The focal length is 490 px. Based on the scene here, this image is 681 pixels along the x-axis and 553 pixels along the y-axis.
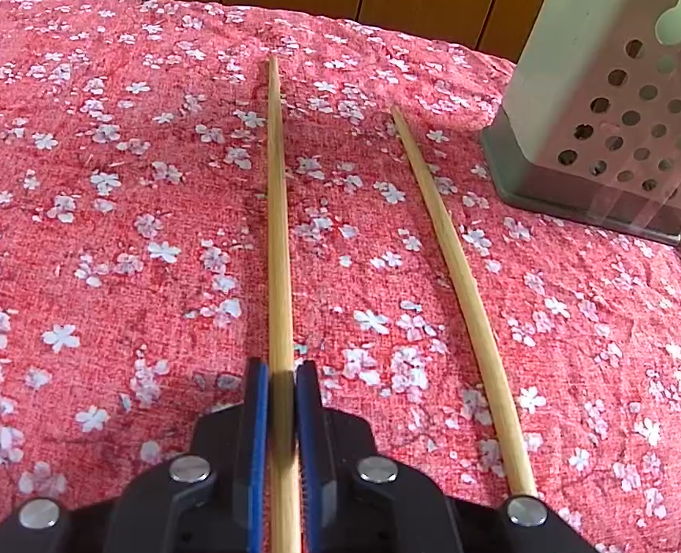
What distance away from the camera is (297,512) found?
107mm

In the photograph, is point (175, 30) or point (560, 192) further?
point (175, 30)

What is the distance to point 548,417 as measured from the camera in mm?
145

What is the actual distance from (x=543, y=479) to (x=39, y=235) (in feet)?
0.593

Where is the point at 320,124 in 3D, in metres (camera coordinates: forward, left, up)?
(0.209, 0.008, 0.068)

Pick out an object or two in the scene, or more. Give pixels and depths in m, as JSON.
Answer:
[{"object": "perforated grey utensil holder", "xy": [652, 93], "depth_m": 0.156}]

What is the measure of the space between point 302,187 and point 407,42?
0.556 feet

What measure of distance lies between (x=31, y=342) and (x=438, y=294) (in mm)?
131

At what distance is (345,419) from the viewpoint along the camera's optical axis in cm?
9.5

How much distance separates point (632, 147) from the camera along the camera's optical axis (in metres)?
0.180

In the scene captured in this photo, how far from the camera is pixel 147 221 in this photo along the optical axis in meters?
0.154

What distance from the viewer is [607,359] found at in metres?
0.166

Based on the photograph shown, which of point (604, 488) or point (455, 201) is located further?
point (455, 201)

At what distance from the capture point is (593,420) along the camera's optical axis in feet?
0.485

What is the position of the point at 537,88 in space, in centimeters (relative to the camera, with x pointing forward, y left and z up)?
(18.4, -8.6, 7.8)

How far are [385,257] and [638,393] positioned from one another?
11.5 centimetres

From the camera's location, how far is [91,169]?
163mm

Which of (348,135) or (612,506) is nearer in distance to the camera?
(612,506)
